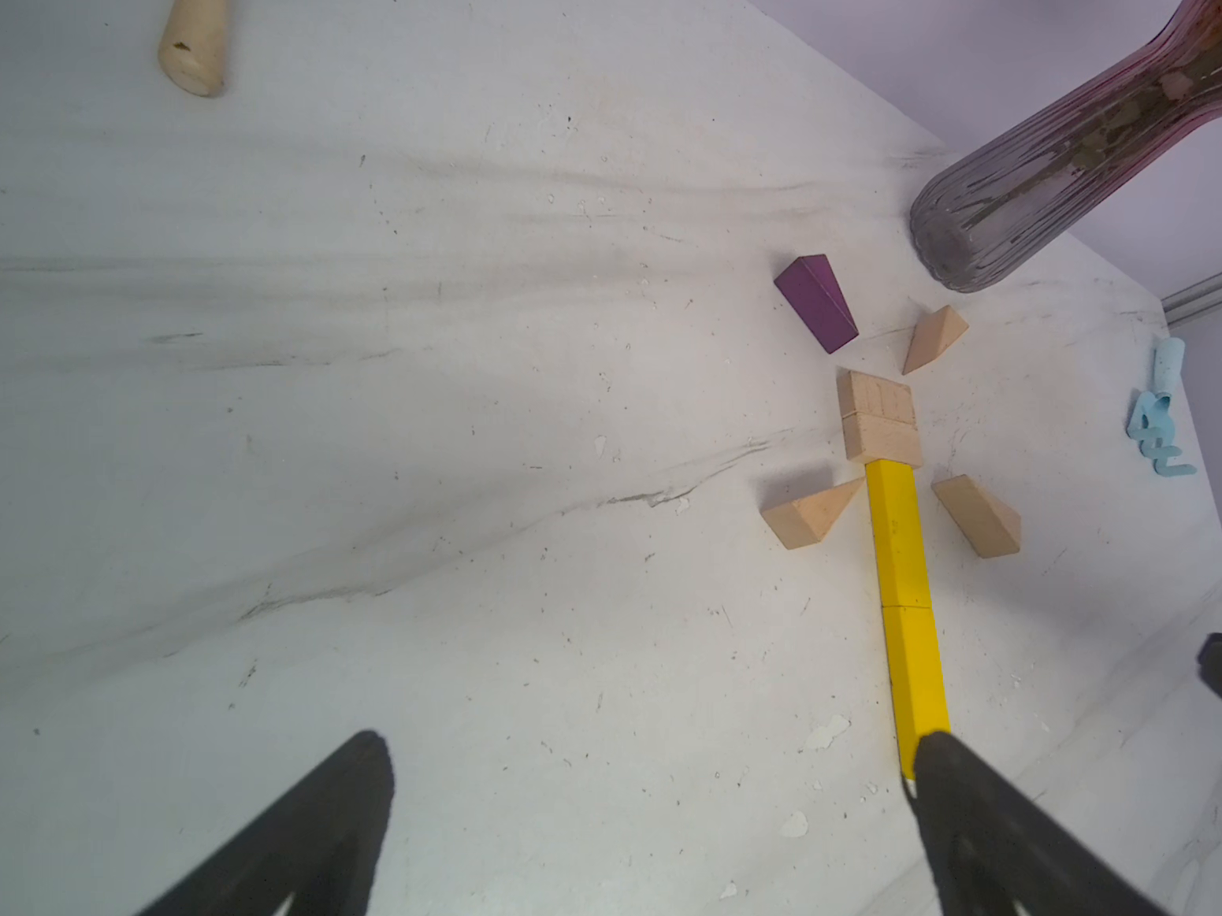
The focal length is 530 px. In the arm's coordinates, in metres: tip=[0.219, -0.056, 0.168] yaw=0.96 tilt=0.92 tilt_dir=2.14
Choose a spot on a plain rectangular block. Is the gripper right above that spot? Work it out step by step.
Plain rectangular block: pixel (809, 283)
Going straight down, the gripper lands at: (499, 714)
Gap right in the image ≈ 0.169 m
Gap up in the image ≈ 0.242 m
Image right, in the arm's axes = (cos(yaw), sin(yaw)) = (cos(0.96), sin(0.96)) = (0.574, 0.819)
Image up, in the arm's axes = (-sin(yaw), cos(yaw)) = (-0.819, 0.574)
Move = gap right × image right + gap up × image up = 0.169 × (0.574, 0.819) + 0.242 × (-0.819, 0.574) = (-0.101, 0.277) m
New position = tip + move = (0.219, -0.056) + (-0.101, 0.277) = (0.118, 0.221) m
Length of the move = √((-0.101)² + 0.277²) = 0.295 m
Lined up (within 0.02 m)? 0.295 ≥ 0.02, so no
